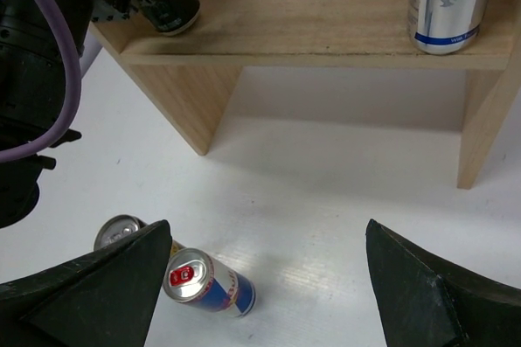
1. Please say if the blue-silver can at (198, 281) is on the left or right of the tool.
The answer is left.
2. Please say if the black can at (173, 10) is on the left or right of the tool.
The answer is left.
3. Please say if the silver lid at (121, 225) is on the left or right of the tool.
The answer is left.
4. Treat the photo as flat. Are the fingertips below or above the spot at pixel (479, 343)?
In the photo, the fingertips are above the spot at pixel (479, 343).
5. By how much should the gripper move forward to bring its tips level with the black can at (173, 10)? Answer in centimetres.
26.4 centimetres from the fingertips.
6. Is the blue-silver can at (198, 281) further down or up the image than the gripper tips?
In the image, the blue-silver can at (198, 281) appears further down.
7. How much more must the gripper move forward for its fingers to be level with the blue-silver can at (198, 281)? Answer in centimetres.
5.6 centimetres forward.
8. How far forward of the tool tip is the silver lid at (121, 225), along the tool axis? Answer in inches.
Something like 4.5 inches.
